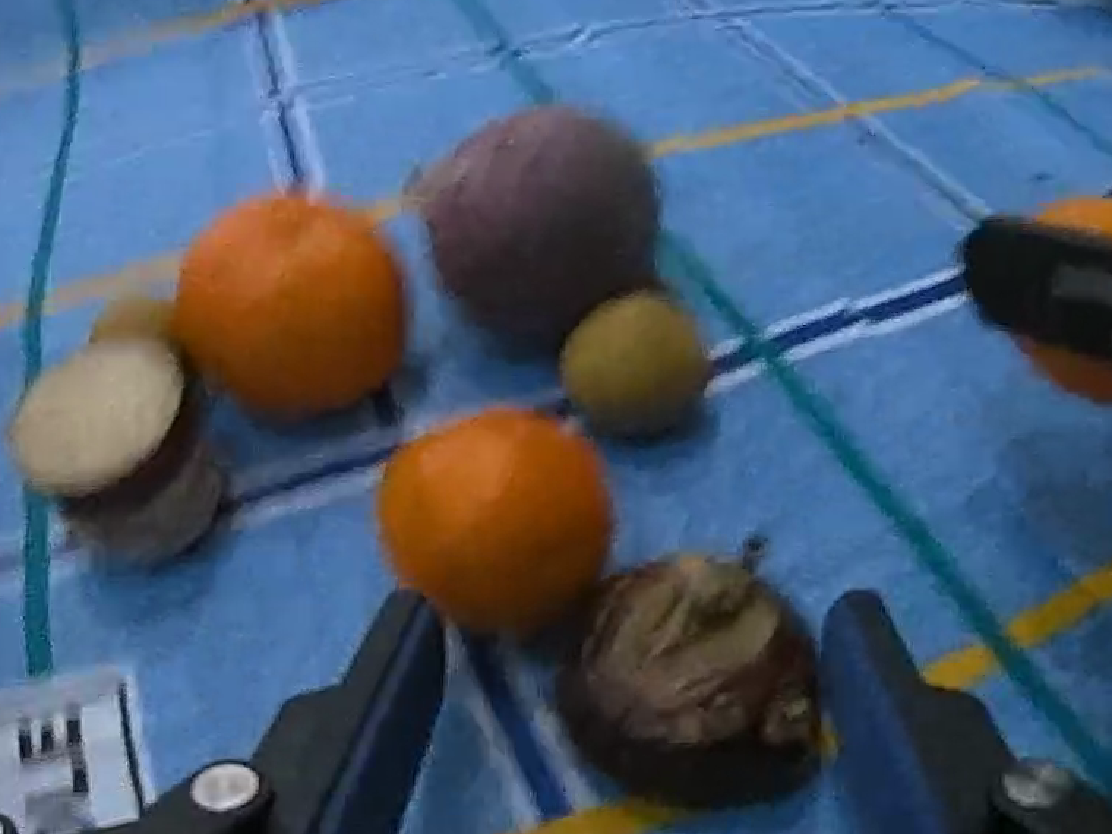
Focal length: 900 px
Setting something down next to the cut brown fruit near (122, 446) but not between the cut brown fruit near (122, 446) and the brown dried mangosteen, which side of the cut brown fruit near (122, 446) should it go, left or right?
left

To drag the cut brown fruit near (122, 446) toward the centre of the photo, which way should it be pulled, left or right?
right

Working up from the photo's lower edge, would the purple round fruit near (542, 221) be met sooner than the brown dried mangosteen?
no

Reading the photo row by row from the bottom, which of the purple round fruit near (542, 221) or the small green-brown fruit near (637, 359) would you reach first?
the small green-brown fruit

